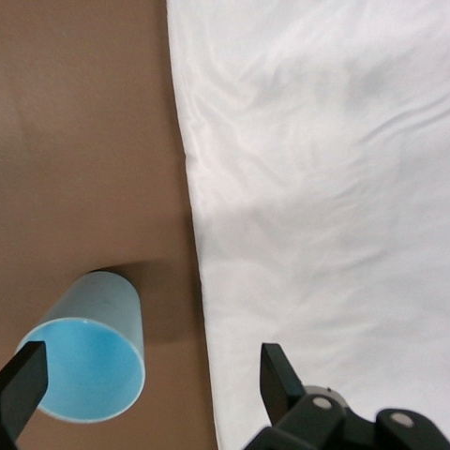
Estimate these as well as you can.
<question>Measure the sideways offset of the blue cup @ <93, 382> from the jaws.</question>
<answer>1.9 inches to the left</answer>
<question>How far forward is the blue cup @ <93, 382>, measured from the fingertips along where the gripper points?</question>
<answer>3.3 inches</answer>
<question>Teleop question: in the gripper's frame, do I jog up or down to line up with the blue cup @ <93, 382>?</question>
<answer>down</answer>
